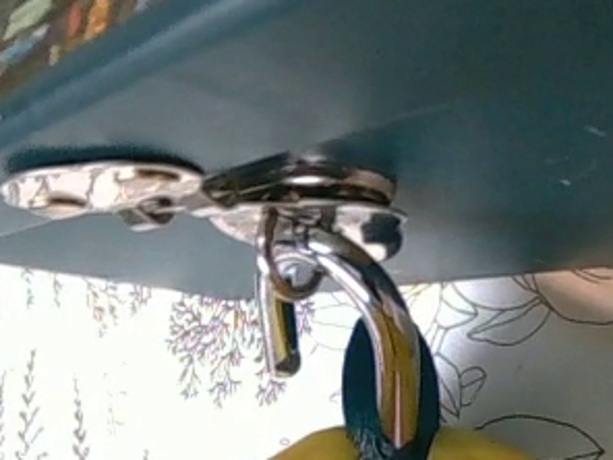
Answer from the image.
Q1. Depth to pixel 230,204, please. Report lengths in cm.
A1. Maybe 7.6cm.

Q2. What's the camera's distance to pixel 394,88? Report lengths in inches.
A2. That's 1.8in.

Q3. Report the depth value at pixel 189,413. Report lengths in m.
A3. Roughly 0.168m from the viewpoint.

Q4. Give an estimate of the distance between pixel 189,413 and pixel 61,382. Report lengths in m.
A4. Roughly 0.063m in a straight line.

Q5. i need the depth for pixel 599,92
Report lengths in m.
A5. Close to 0.050m.

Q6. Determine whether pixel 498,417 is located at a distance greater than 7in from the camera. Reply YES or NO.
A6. NO

